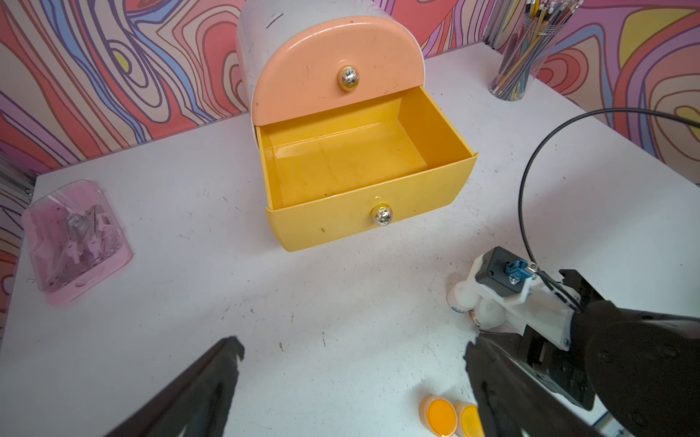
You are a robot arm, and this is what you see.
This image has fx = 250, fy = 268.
Distance from the fingertips to the knob seen at x=382, y=216: 0.173 m.
Distance from the fingertips to the yellow drawer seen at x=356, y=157: 0.296 m.
